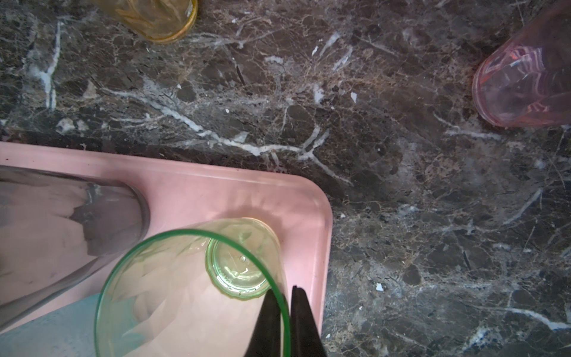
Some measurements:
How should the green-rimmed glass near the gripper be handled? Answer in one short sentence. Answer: Hold it gently but securely, in case it is breakable.
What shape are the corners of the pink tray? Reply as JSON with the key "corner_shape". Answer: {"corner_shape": "rounded"}
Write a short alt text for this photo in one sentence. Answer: Coloured see-through glasses sit on and around a pink tray on a dark marble-patterned surface, seen from above.
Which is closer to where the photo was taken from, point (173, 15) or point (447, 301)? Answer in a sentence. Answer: It's point (173, 15).
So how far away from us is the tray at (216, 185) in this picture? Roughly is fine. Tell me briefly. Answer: 17 cm.
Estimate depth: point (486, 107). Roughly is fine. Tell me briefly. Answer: 16 cm.
